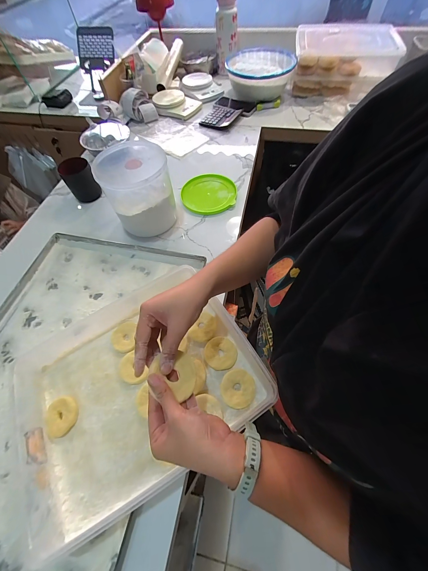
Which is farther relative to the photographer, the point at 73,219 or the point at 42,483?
the point at 73,219

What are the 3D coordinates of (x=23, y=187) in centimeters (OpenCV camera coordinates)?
(-100.6, -51.8, 121.0)

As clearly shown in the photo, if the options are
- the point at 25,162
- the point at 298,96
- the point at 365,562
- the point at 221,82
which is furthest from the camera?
the point at 25,162

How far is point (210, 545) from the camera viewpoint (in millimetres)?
882

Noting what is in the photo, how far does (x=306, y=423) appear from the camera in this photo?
0.681 ft

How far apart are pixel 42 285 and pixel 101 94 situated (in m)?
0.961

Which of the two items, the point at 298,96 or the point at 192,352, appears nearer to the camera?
the point at 192,352

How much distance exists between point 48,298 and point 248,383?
0.472 m

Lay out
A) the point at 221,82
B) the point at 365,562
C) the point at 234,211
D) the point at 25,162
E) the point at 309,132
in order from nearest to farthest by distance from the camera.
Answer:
the point at 365,562 < the point at 234,211 < the point at 309,132 < the point at 221,82 < the point at 25,162

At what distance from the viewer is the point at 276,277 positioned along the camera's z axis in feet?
0.878

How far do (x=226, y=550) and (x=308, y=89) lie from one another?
1.773 m

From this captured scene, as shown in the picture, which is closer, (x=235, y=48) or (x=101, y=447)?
(x=101, y=447)

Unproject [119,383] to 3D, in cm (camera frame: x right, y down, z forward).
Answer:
(-16.7, 17.4, 40.7)

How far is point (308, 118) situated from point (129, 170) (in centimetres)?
68.0

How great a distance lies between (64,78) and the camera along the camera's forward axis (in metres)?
1.139

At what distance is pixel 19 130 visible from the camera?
103.9 centimetres

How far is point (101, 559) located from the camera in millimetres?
316

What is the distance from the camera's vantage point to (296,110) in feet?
2.750

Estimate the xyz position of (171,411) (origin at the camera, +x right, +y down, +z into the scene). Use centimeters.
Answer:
(-4.7, 14.0, 25.4)

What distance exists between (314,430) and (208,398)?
0.682 feet

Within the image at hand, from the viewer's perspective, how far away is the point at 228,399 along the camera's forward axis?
0.373 m

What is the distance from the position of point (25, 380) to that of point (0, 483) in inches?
5.94

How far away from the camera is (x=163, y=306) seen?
0.940ft
